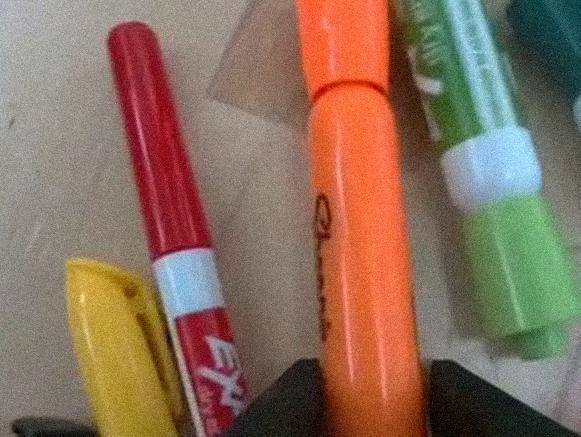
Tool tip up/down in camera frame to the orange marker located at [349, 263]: Up.
